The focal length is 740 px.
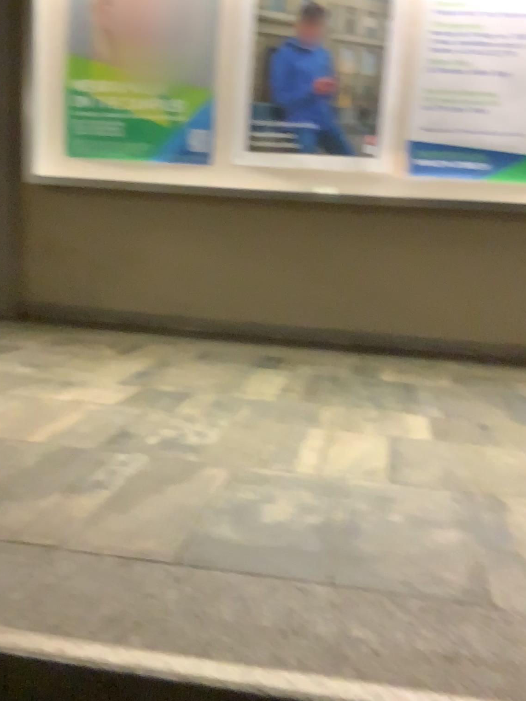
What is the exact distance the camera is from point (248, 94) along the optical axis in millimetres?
3958

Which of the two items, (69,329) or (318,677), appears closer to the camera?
(318,677)

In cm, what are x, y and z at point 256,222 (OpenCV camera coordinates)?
(-4, -70, 408)

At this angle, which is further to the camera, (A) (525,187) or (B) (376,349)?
(B) (376,349)

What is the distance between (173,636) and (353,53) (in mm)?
3401

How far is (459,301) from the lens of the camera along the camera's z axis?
3.91 meters

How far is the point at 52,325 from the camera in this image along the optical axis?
13.5ft

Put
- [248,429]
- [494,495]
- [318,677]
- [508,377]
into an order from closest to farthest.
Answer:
1. [318,677]
2. [494,495]
3. [248,429]
4. [508,377]

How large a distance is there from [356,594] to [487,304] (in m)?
2.88

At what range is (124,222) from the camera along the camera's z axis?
4.20 meters

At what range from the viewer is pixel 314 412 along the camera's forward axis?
258cm

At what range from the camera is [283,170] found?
3891 millimetres

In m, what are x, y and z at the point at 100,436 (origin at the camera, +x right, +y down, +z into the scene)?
(-0.46, 0.24, 2.09)

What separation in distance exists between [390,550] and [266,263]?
276 centimetres

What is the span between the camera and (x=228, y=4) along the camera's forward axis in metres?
3.89

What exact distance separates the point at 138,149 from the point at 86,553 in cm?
317

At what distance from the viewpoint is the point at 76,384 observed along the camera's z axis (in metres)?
2.68

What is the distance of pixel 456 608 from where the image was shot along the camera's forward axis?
1.25m

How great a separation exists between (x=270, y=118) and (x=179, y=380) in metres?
1.72

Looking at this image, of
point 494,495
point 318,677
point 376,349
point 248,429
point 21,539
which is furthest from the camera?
point 376,349

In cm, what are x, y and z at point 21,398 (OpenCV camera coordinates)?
(-79, 16, 241)

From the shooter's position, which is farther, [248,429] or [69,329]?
[69,329]

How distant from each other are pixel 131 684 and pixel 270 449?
1108mm
